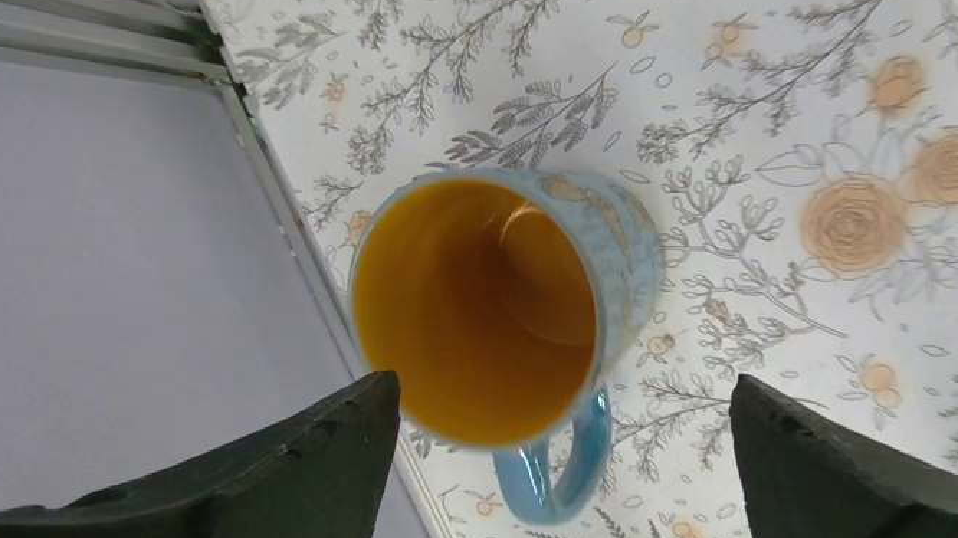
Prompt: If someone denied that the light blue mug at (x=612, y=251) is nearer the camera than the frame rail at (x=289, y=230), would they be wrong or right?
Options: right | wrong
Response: wrong

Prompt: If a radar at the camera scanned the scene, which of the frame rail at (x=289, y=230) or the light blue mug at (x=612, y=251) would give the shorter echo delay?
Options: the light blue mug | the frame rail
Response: the light blue mug

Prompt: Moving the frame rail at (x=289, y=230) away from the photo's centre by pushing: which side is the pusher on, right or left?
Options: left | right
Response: right

